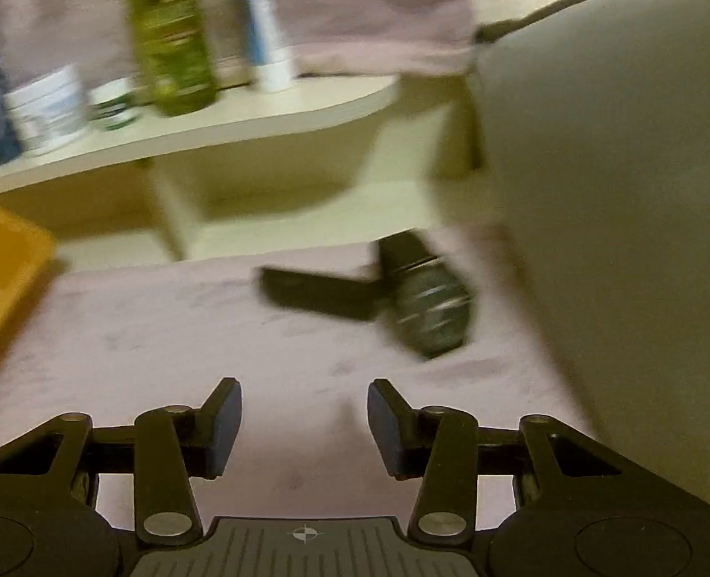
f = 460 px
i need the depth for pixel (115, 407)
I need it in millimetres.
222 millimetres
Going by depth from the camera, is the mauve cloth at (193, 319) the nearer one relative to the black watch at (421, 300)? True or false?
false
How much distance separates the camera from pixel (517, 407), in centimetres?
19.9 centimetres
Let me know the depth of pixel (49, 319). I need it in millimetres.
283 millimetres
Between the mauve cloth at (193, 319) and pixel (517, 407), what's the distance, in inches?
7.4 inches
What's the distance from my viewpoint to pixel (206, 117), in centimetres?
27.6 centimetres
